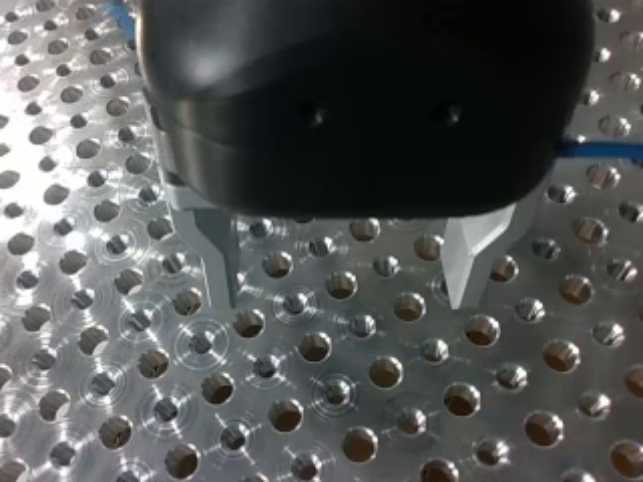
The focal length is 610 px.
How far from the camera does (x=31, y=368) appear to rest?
171 mm

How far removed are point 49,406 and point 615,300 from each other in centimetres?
15.7

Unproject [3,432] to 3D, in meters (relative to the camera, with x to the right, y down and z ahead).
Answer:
(-0.086, 0.052, 0.162)

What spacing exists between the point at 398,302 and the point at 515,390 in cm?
3.8

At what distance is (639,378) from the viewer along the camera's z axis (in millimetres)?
157

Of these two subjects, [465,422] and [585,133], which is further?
[585,133]

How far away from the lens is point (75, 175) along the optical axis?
0.206 meters

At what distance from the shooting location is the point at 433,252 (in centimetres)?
18.0

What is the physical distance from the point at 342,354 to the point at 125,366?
6.1 cm

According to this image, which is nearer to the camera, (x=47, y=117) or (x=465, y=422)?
(x=465, y=422)

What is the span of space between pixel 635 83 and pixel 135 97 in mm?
170

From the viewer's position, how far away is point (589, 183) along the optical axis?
0.612 feet

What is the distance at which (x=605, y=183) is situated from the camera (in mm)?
187

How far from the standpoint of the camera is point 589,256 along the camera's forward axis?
0.573 ft

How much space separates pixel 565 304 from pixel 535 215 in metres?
0.027

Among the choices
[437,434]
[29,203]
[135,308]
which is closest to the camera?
[437,434]

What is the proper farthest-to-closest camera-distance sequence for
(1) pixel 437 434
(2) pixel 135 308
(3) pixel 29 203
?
(3) pixel 29 203 → (2) pixel 135 308 → (1) pixel 437 434

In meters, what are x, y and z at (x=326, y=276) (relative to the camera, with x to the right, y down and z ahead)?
(0.001, 0.010, 0.178)

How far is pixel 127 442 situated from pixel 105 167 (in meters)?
0.095

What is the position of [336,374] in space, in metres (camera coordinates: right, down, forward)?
(0.004, 0.036, 0.163)

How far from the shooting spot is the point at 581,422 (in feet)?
0.498

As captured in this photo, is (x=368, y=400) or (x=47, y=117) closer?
(x=368, y=400)

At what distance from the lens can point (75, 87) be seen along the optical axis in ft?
0.745
